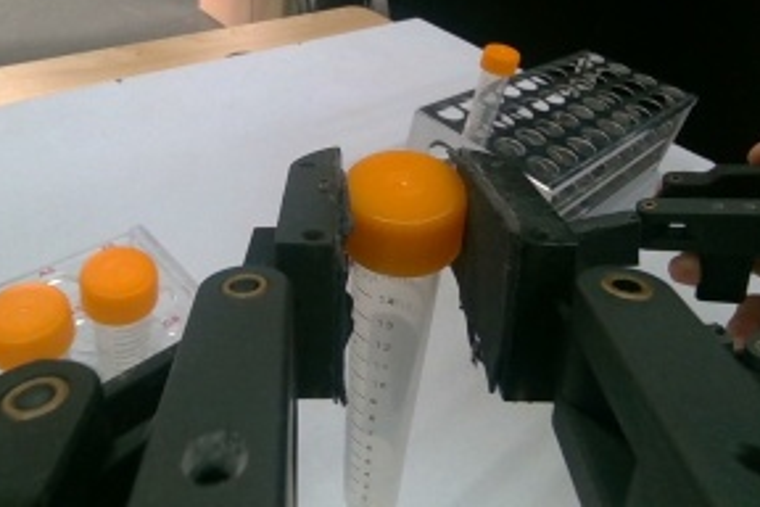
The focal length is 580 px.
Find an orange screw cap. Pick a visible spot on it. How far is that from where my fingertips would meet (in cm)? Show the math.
Where the fingertips would meet: pixel (390, 200), depth ≈ 11.2 cm
Orange screw cap: pixel (120, 270), depth ≈ 15.9 cm
Forward = object depth - fingertip depth = 15.9 - 11.2 = 4.7 cm
Right of the fingertips ≈ -7.1 cm
Down from the fingertips ≈ 2.0 cm
Distance = √(forward² + right² + down²) = √(4.7² + (-7.1)² + 2.0²) = 8.7 cm
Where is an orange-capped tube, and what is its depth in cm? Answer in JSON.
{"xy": [407, 207], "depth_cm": 9.4}
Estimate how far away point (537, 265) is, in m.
0.076
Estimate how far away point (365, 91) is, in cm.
54.2
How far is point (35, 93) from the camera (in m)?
0.482
